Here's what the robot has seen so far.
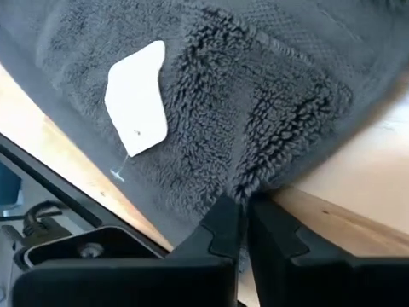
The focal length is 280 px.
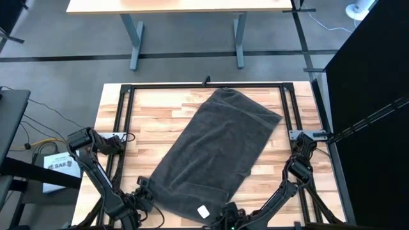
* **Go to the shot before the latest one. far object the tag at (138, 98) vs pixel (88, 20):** Pixel (88, 20).
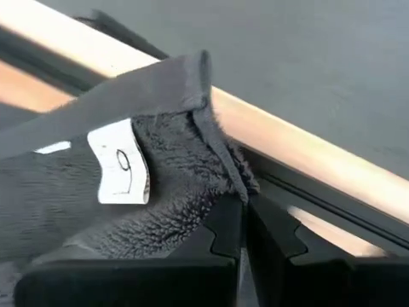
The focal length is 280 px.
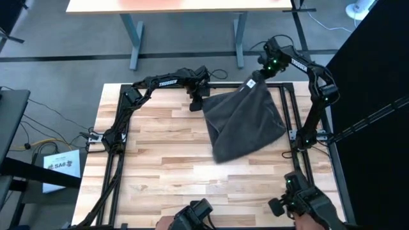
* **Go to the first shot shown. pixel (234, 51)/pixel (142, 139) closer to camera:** Pixel (234, 51).
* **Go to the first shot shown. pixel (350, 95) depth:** 86 millimeters.
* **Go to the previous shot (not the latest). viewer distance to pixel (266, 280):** 73 millimeters.
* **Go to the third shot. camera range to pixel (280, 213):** 80 millimeters.
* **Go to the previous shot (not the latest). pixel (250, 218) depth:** 85 millimeters.
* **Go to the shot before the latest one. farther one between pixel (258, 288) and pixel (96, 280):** Pixel (258, 288).
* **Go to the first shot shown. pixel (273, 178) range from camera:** 99 millimeters.
